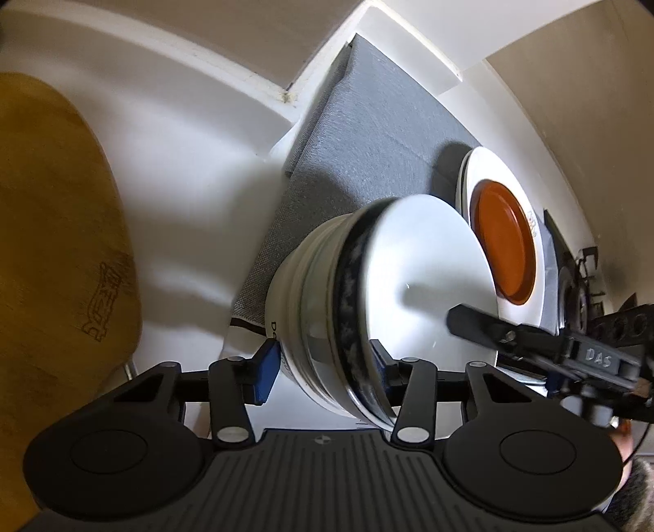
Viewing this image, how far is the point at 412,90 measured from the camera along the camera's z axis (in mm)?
286

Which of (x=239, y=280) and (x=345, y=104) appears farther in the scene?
(x=345, y=104)

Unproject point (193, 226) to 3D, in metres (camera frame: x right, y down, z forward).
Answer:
(-0.079, -0.029, 0.172)

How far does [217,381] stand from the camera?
0.09 meters

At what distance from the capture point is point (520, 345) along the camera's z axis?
5.44 inches

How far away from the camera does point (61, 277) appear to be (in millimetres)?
117

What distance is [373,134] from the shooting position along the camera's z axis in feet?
0.81

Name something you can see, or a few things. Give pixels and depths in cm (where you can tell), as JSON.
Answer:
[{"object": "grey mat", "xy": [368, 135], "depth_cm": 24.4}, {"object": "wooden cutting board", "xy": [53, 245]}]

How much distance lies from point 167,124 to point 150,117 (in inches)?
0.54

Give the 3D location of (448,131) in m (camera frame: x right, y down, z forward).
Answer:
(0.148, -0.170, 0.314)

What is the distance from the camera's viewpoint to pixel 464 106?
373mm

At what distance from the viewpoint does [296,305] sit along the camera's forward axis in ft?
0.45

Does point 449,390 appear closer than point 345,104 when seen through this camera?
Yes

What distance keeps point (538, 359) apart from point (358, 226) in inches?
4.70

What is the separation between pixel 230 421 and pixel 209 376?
0.093ft

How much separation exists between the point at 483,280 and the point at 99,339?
22.0cm

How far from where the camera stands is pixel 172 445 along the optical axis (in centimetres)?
5.1

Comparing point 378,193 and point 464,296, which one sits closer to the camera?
point 464,296
